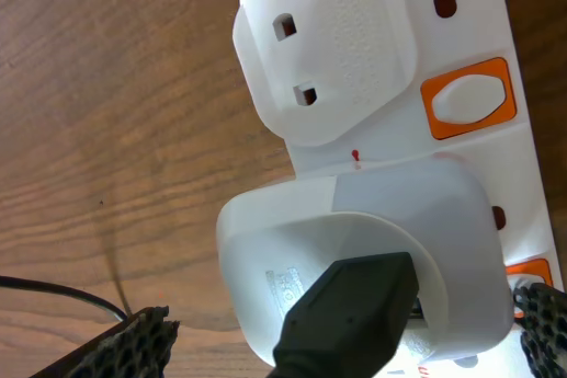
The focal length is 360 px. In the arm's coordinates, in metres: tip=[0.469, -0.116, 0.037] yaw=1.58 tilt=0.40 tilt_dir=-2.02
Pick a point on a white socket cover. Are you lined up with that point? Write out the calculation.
White socket cover: at (329, 66)
Where the gripper would land: (374, 258)
Offset right in the image ≈ -0.007 m
Offset up in the image ≈ 0.067 m
Image right, in the arm's axes = (cos(yaw), sin(yaw)) = (cos(1.58), sin(1.58)) = (-0.009, 1.000)
Image up, in the arm's axes = (-sin(yaw), cos(yaw)) = (-1.000, -0.009)
Move = offset right · image right + offset up · image up = -0.007 · (-0.009, 1.000) + 0.067 · (-1.000, -0.009) = (-0.067, -0.008) m
Target = tip + move = (0.469, -0.116) + (-0.067, -0.008) = (0.402, -0.124) m
Distance to move = √((-0.067)² + (-0.008)²) = 0.067 m
Lined up (within 0.02 m)? 0.067 ≥ 0.02, so no
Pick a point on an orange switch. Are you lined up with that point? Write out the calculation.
Orange switch: at (529, 268)
Where the gripper would land: (374, 258)
Offset right in the image ≈ 0.048 m
Offset up in the image ≈ 0.014 m (measured parallel to the ground, though from here the point appears below the landing spot)
Image right, in the arm's axes = (cos(yaw), sin(yaw)) = (cos(1.58), sin(1.58)) = (-0.009, 1.000)
Image up, in the arm's axes = (-sin(yaw), cos(yaw)) = (-1.000, -0.009)
Move = offset right · image right + offset up · image up = 0.048 · (-0.009, 1.000) + 0.014 · (-1.000, -0.009) = (-0.014, 0.048) m
Target = tip + move = (0.469, -0.116) + (-0.014, 0.048) = (0.455, -0.068) m
Distance to move = √((-0.014)² + 0.048²) = 0.050 m
Lined up (within 0.02 m)? 0.050 ≥ 0.02, so no
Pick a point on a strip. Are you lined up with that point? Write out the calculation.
Strip: at (528, 164)
Where the gripper would land: (374, 258)
Offset right in the image ≈ 0.044 m
Offset up in the image ≈ 0.043 m
Image right, in the arm's axes = (cos(yaw), sin(yaw)) = (cos(1.58), sin(1.58)) = (-0.009, 1.000)
Image up, in the arm's axes = (-sin(yaw), cos(yaw)) = (-1.000, -0.009)
Move = offset right · image right + offset up · image up = 0.044 · (-0.009, 1.000) + 0.043 · (-1.000, -0.009) = (-0.043, 0.044) m
Target = tip + move = (0.469, -0.116) + (-0.043, 0.044) = (0.426, -0.072) m
Distance to move = √((-0.043)² + 0.044²) = 0.062 m
Lined up (within 0.02 m)? 0.062 ≥ 0.02, so no
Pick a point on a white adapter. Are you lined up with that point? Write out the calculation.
White adapter: at (356, 241)
Where the gripper would land: (374, 258)
Offset right in the image ≈ 0.010 m (measured parallel to the ground, though from here the point appears left of the landing spot)
Offset up in the image ≈ 0.031 m
Image right, in the arm's axes = (cos(yaw), sin(yaw)) = (cos(1.58), sin(1.58)) = (-0.009, 1.000)
Image up, in the arm's axes = (-sin(yaw), cos(yaw)) = (-1.000, -0.009)
Move = offset right · image right + offset up · image up = 0.010 · (-0.009, 1.000) + 0.031 · (-1.000, -0.009) = (-0.031, 0.010) m
Target = tip + move = (0.469, -0.116) + (-0.031, 0.010) = (0.438, -0.106) m
Distance to move = √((-0.031)² + 0.010²) = 0.033 m
Lined up (within 0.02 m)? 0.033 ≥ 0.02, so no
